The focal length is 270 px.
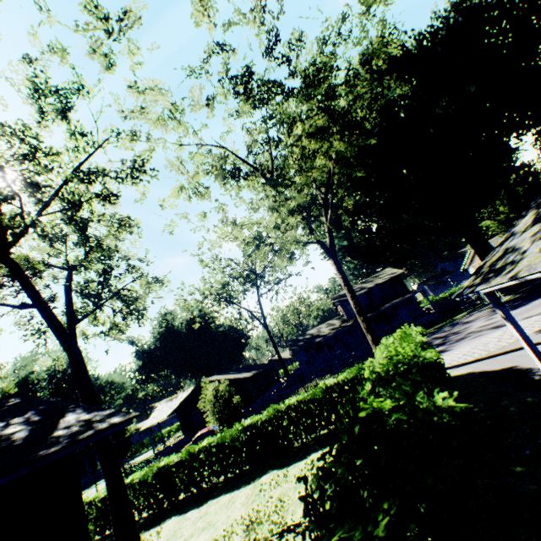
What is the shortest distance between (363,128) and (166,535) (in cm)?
2961

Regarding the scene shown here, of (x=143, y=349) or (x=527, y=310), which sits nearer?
(x=527, y=310)

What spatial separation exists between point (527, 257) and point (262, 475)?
13.5 metres

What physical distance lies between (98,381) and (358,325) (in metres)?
75.6

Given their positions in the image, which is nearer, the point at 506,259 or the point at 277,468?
the point at 506,259

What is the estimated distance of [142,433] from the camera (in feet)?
258

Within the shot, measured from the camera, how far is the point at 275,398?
31000mm

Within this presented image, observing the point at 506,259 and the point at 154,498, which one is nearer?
the point at 506,259

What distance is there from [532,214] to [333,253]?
39.6ft

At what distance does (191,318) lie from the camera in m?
63.7

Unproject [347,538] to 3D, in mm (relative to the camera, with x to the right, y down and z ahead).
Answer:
(598, 2074, 2090)

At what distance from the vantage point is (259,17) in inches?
486

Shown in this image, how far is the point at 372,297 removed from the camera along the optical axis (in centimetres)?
4212

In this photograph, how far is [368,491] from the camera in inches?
92.0

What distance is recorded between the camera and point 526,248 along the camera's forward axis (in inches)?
248

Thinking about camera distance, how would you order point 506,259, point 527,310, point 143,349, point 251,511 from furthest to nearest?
point 143,349
point 527,310
point 251,511
point 506,259

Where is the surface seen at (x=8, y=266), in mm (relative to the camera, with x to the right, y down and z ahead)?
(-11545, -167, 11898)

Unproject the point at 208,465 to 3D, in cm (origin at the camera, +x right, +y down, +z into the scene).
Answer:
(-337, 1056, 1466)

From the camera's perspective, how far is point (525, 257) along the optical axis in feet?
19.5

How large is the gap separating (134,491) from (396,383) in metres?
17.8

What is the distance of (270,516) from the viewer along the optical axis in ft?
29.2

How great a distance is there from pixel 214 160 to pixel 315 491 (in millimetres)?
17623

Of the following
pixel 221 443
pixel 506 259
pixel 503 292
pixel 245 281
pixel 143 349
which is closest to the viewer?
pixel 506 259
